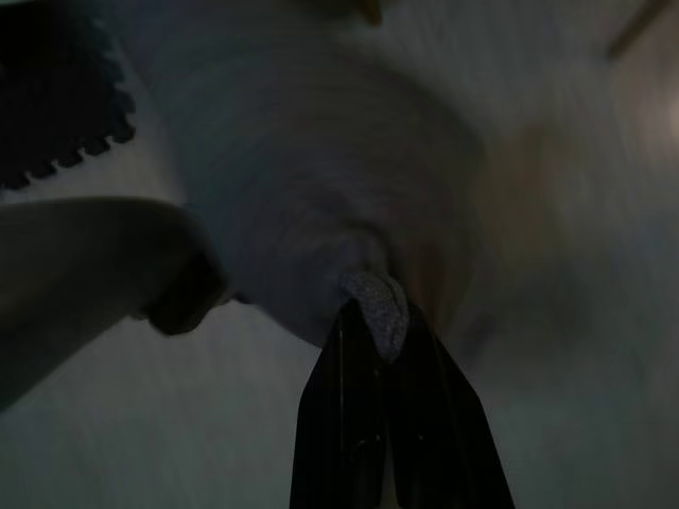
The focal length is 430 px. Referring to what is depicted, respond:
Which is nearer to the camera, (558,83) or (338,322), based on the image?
(338,322)

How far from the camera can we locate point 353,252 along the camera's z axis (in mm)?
98

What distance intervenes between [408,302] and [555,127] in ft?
2.014

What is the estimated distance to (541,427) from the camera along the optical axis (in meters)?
0.589

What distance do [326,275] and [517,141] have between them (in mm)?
588

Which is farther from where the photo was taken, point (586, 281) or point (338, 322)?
point (586, 281)

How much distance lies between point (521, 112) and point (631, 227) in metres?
0.215

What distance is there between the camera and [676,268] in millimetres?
562

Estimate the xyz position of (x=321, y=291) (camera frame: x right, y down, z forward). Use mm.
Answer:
(-4, 10, 102)

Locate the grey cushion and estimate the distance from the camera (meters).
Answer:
(319, 191), 0.123 meters

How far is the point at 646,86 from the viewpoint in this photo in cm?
57.9

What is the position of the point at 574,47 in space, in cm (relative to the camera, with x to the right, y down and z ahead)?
(32.8, -28.1, 59.7)

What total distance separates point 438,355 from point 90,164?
0.778 metres

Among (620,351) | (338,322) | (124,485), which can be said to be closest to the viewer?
(338,322)

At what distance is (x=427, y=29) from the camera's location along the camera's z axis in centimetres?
63.8

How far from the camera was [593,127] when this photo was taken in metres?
0.589

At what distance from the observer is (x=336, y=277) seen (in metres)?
0.097

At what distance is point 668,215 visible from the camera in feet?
1.860
